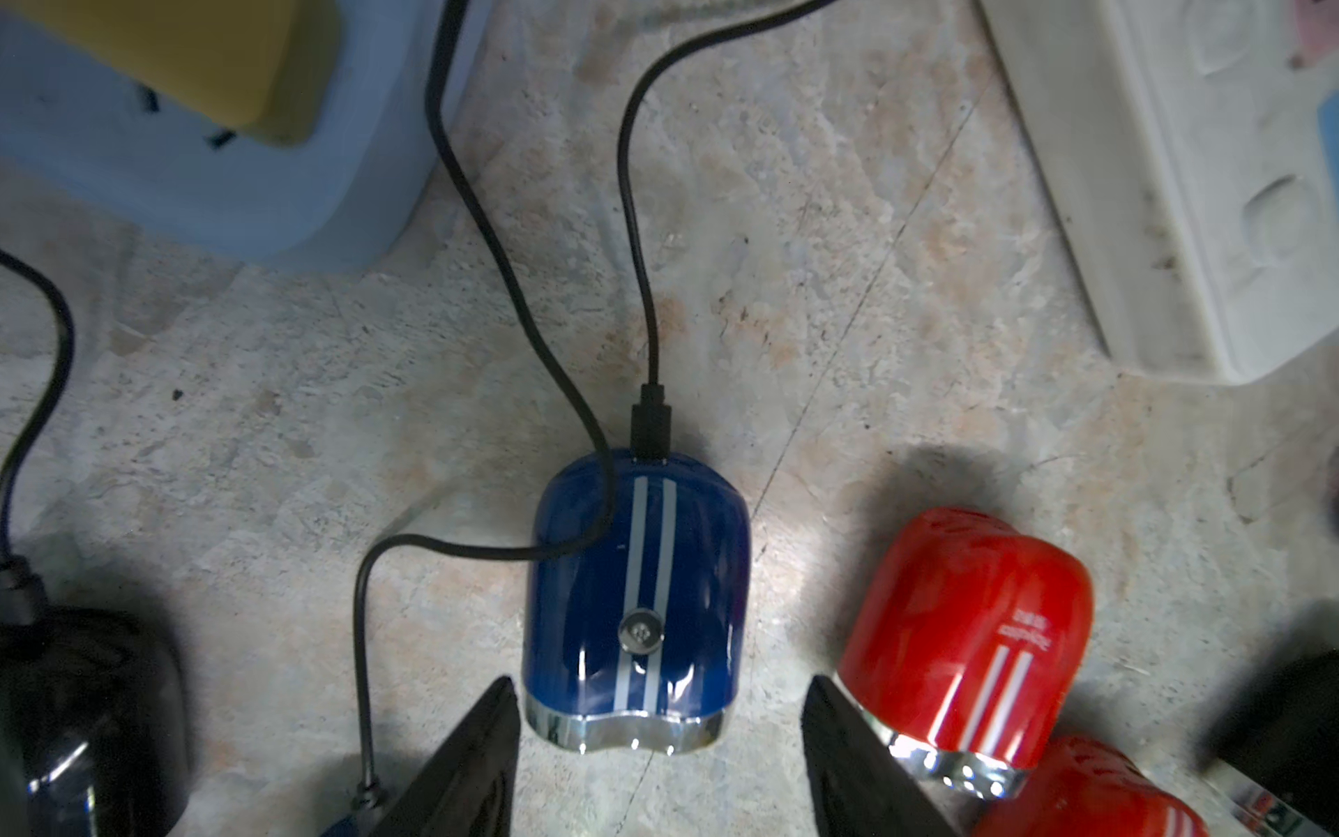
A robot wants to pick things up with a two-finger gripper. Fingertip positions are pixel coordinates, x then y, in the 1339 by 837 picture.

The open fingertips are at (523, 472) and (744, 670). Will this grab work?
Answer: Yes

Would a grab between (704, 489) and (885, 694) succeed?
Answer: No

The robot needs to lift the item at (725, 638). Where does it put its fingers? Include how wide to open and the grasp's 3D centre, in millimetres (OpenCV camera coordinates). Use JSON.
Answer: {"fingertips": [[449, 565], [777, 560]], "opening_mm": 90, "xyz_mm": [-12, 35, 129]}

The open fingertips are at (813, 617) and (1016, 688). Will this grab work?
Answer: Yes

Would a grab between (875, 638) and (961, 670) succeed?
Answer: No

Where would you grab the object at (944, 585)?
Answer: [[861, 733], [1008, 478]]

